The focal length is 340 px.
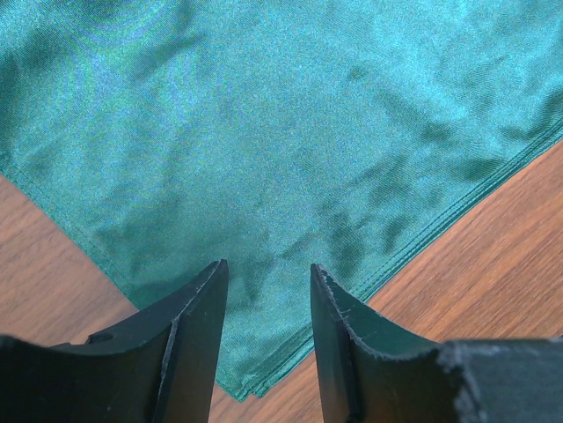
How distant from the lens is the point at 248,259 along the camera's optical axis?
0.651ft

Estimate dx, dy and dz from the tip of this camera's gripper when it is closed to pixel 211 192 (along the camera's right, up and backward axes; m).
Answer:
(-0.033, 0.036, -0.039)

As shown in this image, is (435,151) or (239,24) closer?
(239,24)

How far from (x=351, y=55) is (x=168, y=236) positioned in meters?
0.142

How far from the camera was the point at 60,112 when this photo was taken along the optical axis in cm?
16.5

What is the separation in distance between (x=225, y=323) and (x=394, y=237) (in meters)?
0.116

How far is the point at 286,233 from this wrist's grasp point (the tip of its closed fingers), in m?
0.054

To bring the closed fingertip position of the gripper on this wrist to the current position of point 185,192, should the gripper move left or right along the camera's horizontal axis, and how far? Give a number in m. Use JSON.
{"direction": "left", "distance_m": 0.047}

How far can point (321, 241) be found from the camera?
20.6cm

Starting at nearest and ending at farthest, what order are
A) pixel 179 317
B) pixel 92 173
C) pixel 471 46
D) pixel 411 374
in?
pixel 411 374
pixel 179 317
pixel 92 173
pixel 471 46

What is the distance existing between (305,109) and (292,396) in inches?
7.05

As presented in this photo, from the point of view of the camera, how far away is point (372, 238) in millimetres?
212

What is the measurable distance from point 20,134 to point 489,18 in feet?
0.866

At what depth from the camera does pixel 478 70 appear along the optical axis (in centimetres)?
20.7

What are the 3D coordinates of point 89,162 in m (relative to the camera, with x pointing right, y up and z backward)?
(-0.100, 0.026, -0.172)

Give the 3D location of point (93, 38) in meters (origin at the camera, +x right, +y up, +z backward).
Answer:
(-0.093, 0.084, -0.162)

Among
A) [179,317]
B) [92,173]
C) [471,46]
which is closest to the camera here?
[179,317]

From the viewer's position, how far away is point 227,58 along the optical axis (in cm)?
17.6

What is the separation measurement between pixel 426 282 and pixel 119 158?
200mm

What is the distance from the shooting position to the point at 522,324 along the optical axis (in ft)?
0.828

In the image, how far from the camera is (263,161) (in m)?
0.190

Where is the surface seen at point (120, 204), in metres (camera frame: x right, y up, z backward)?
(-0.087, 0.005, -0.178)

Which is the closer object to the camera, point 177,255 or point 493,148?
point 177,255

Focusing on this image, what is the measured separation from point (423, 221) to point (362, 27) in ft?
0.394

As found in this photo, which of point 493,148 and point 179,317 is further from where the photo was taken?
point 493,148

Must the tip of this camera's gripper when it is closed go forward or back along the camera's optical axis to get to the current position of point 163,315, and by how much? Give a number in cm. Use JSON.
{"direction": "back", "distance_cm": 6.1}

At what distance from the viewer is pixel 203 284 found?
11.3 cm
